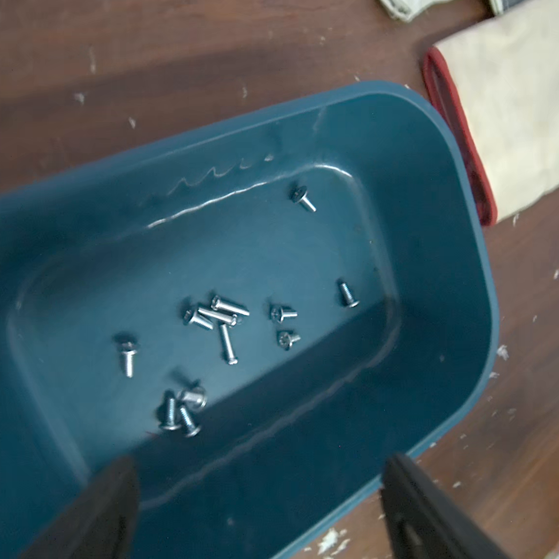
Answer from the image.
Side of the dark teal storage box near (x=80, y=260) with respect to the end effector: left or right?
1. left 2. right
1
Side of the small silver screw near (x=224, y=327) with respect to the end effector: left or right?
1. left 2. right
1
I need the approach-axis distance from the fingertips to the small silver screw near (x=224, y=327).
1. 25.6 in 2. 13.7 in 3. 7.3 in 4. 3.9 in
4
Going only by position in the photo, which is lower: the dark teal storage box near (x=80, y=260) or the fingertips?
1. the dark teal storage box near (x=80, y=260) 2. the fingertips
2
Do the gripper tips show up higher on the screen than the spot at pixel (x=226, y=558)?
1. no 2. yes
2
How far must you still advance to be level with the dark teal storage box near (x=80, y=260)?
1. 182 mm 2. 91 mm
2
